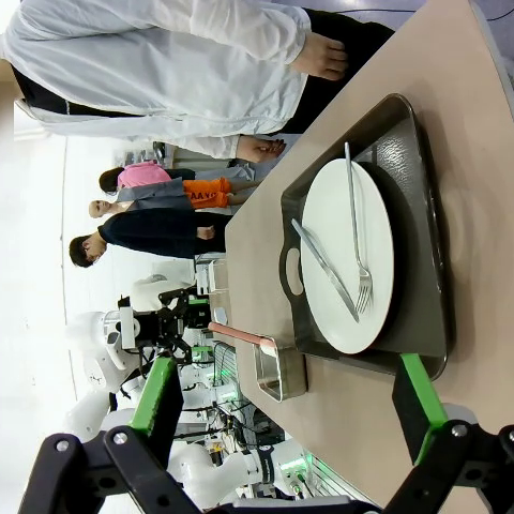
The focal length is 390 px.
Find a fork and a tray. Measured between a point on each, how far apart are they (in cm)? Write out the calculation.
Fork: at (365, 277), depth ≈ 47.0 cm
Tray: at (387, 141), depth ≈ 43.0 cm
Offset across the image ≈ 16.1 cm
Depth offset = 47.0 − 43.0 = 4.0 cm
Straight-line distance = √(offset across the image² + depth offset²) = √(16.1² + 4.0²) = 16.6 cm
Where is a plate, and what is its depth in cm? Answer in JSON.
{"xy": [326, 222], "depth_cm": 55.8}
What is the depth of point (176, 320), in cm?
72.8
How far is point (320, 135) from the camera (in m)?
0.594
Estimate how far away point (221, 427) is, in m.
2.707
